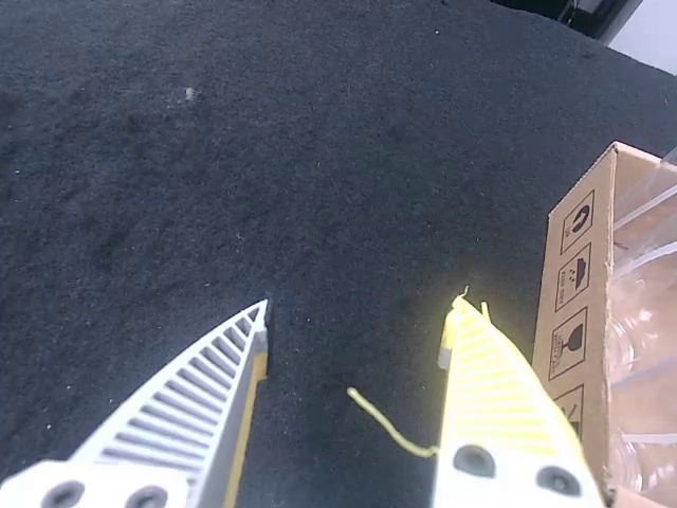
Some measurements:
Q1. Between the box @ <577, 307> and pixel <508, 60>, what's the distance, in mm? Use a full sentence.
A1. The vector from the box @ <577, 307> to pixel <508, 60> has a length of 207 millimetres.

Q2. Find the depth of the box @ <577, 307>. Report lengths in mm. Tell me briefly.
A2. The box @ <577, 307> lies at roughly 179 millimetres from the camera.

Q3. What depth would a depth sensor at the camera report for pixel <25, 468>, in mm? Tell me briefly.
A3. In camera coordinates, pixel <25, 468> has a depth of 147 millimetres.

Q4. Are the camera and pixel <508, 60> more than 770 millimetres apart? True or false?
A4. false

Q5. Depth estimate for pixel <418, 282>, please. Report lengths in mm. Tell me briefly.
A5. By my estimate, pixel <418, 282> is 212 millimetres from the camera.

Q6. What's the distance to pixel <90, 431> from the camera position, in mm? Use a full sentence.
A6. The estimated depth of pixel <90, 431> from the camera is 156 millimetres.

